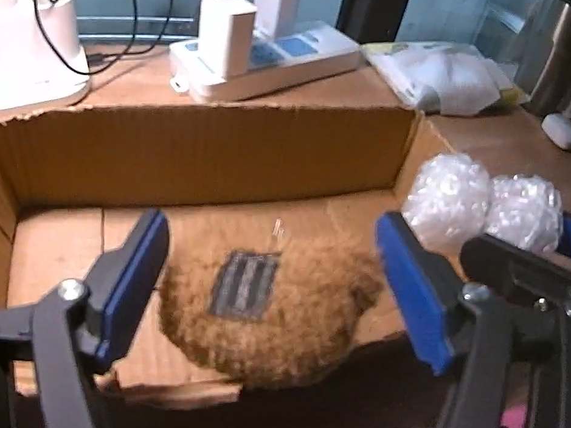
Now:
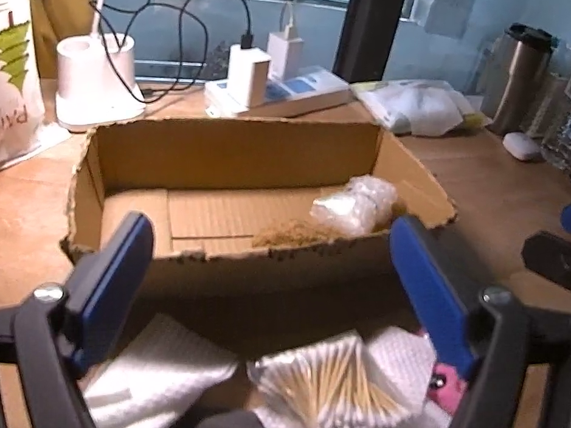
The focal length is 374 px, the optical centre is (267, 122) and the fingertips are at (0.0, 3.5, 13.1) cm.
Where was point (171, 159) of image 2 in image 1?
[106, 164]
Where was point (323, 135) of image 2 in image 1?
[331, 125]
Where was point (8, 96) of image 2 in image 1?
out of view
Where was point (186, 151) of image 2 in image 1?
[123, 153]
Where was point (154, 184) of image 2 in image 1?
[86, 201]
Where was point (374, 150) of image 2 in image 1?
[404, 144]
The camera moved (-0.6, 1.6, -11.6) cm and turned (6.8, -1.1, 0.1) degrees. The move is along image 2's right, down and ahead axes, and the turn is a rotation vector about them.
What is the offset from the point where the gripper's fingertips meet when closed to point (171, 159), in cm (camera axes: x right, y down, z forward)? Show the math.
Same point in image 1: (106, 164)
Lens distortion: too large to triangulate
Estimated depth ≈ 30.3 cm
Right of the camera ≈ -8.0 cm
Down from the camera ≈ 3.1 cm
Offset = (right, down, depth) - fingertips = (-8.0, 3.1, 30.3) - (0.0, 3.5, 13.1) = (-8.0, -0.4, 17.2) cm
If I closed now, would that point be between the fingertips? no
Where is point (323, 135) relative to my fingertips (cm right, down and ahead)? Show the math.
Same point in image 1: (331, 125)
Lens distortion: small
Corrected for the turn = (331, 125) rotated by (-6.8, 1.1, -0.1) degrees = (339, 170)
Parallax in y = 170 - 135 = 35 px
Pixels from centre = 170 - 122 = 48 px
Depth = (focal length * move down - pixels from centre * move ahead) / parallax = (374 * 1.6 - 48 * (-11.6)) / 35 = (598.4 - (-556.8)) / 35 = 1155.2 / 35 = 33.0 cm
Right of the camera = (x - centre x) * depth / focal length = (323 - 267) * 33.0 / 374 = 4.9 cm
Down from the camera = (y - centre y) * depth / focal length = (135 - 122) * 33.0 / 374 = 1.1 cm
Offset = (right, down, depth) - fingertips = (4.9, 1.1, 33.0) - (0.0, 3.5, 13.1) = (4.9, -2.4, 19.9) cm
If I closed now, would that point be between the fingertips? no
